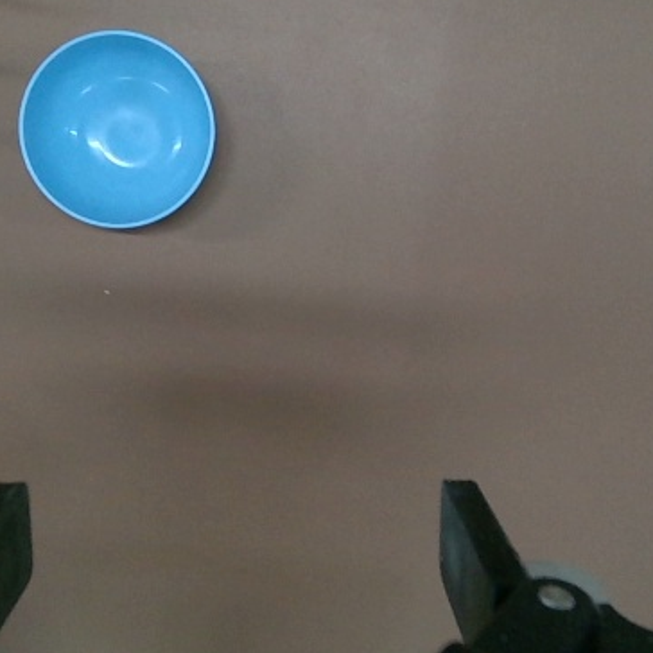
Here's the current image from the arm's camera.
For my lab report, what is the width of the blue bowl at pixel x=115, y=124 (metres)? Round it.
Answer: 0.13 metres
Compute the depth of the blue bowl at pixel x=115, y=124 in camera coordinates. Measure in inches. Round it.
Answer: 20 inches
